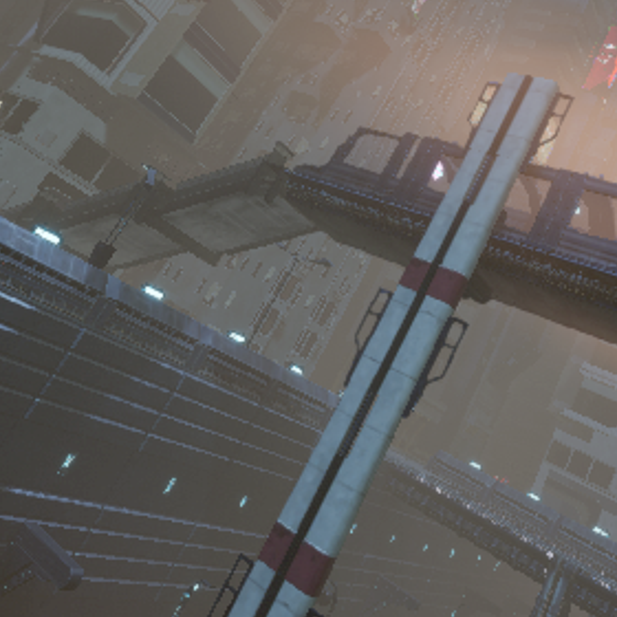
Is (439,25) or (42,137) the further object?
(439,25)

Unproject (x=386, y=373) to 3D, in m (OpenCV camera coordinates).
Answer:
(2.59, 1.92, 23.24)

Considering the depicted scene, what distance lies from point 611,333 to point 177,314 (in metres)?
19.2

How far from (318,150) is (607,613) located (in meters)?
39.1

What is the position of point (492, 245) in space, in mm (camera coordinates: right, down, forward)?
(6467, -2188, 24218)

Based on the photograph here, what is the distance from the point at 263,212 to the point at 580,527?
3947 centimetres

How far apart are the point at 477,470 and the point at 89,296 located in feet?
141

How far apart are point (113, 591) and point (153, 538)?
2.40m

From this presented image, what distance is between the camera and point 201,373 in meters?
36.7

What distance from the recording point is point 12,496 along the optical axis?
101ft

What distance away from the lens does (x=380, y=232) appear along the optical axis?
27743 mm

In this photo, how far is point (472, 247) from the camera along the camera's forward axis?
23028mm

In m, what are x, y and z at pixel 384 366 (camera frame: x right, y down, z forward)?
(2.51, 1.71, 23.11)

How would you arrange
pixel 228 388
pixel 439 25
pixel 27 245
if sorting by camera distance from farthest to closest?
pixel 439 25, pixel 228 388, pixel 27 245

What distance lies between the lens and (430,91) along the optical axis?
64.0m

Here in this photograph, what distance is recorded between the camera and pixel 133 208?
117 feet

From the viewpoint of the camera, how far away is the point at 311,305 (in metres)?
62.4

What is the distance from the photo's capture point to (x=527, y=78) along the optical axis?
2396cm

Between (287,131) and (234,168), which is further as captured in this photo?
(287,131)

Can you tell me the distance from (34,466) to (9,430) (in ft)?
6.58

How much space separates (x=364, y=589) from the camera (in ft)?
178

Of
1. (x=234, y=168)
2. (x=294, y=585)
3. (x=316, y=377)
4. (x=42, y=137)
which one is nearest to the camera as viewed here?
(x=294, y=585)

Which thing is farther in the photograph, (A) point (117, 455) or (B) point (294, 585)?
(A) point (117, 455)
